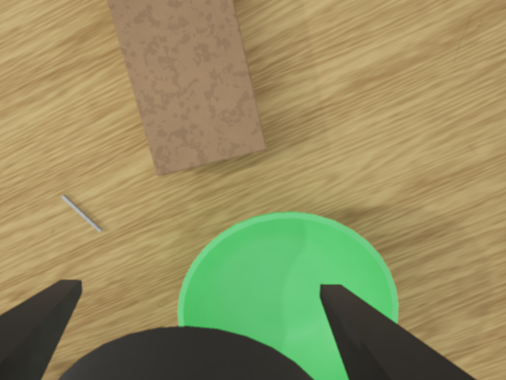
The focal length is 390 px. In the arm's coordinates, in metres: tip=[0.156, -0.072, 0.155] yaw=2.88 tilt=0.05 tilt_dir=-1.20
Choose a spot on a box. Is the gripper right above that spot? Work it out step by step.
Box: at (183, 59)
Where the gripper would land: (212, 201)
Gap right in the image ≈ -0.015 m
Gap up in the image ≈ 0.079 m
Image right, in the arm's axes = (cos(yaw), sin(yaw)) = (cos(2.88), sin(2.88)) = (-0.966, 0.259)
Image up, in the arm's axes = (-sin(yaw), cos(yaw)) = (-0.259, -0.966)
Move = gap right · image right + gap up · image up = -0.015 · (-0.966, 0.259) + 0.079 · (-0.259, -0.966) = (-0.006, -0.080) m
Goal = tip + move = (0.156, -0.072) + (-0.006, -0.080) = (0.150, -0.152) m
Distance to move = √((-0.006)² + (-0.080)²) = 0.080 m
Lined up (within 0.02 m)? 0.080 ≥ 0.02, so no
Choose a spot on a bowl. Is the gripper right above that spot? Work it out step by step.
Bowl: at (284, 287)
Where the gripper would land: (212, 201)
Gap right in the image ≈ 0.045 m
Gap up in the image ≈ -0.053 m
Image right, in the arm's axes = (cos(yaw), sin(yaw)) = (cos(2.88), sin(2.88)) = (-0.966, 0.259)
Image up, in the arm's axes = (-sin(yaw), cos(yaw)) = (-0.259, -0.966)
Move = gap right · image right + gap up · image up = 0.045 · (-0.966, 0.259) + (-0.053) · (-0.259, -0.966) = (-0.030, 0.063) m
Goal = tip + move = (0.156, -0.072) + (-0.030, 0.063) = (0.126, -0.009) m
Distance to move = √((-0.030)² + 0.063²) = 0.070 m
Lined up (within 0.02 m)? 0.070 ≥ 0.02, so no
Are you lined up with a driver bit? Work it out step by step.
Driver bit: at (81, 212)
Where the gripper would land: (212, 201)
Gap right in the image ≈ -0.078 m
Gap up in the image ≈ -0.009 m
Image right, in the arm's axes = (cos(yaw), sin(yaw)) = (cos(2.88), sin(2.88)) = (-0.966, 0.259)
Image up, in the arm's axes = (-sin(yaw), cos(yaw)) = (-0.259, -0.966)
Move = gap right · image right + gap up · image up = -0.078 · (-0.966, 0.259) + (-0.009) · (-0.259, -0.966) = (0.078, -0.012) m
Goal = tip + move = (0.156, -0.072) + (0.078, -0.012) = (0.234, -0.084) m
Distance to move = √(0.078² + (-0.012)²) = 0.079 m
Lined up (within 0.02 m)? 0.079 ≥ 0.02, so no
